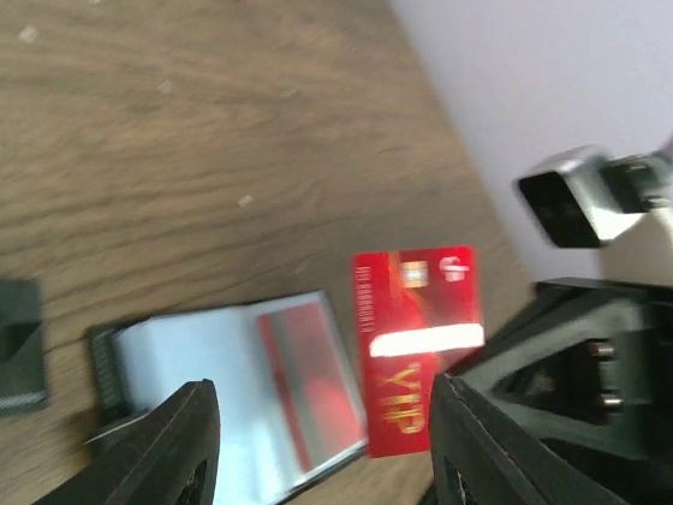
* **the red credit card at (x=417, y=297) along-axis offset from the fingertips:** 9.7 cm
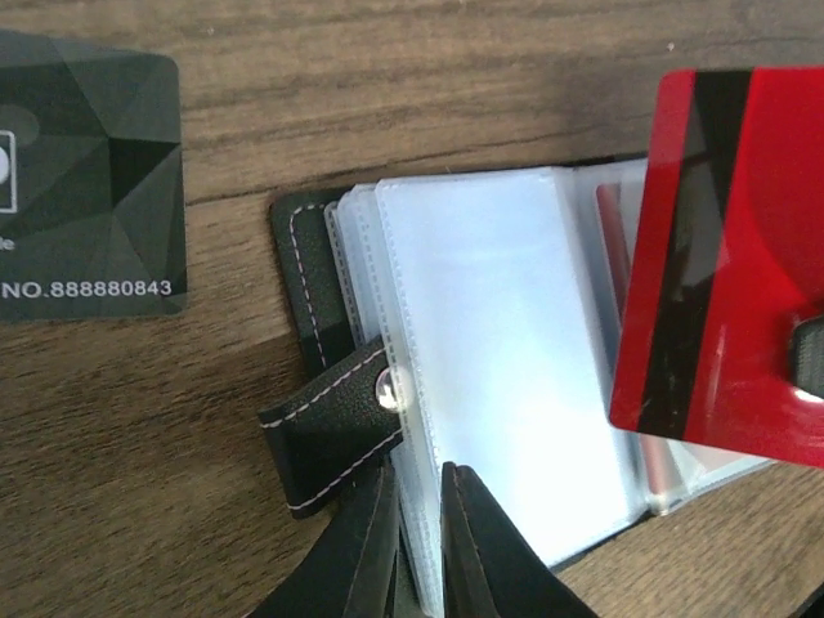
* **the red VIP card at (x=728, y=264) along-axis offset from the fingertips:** 3.5 cm
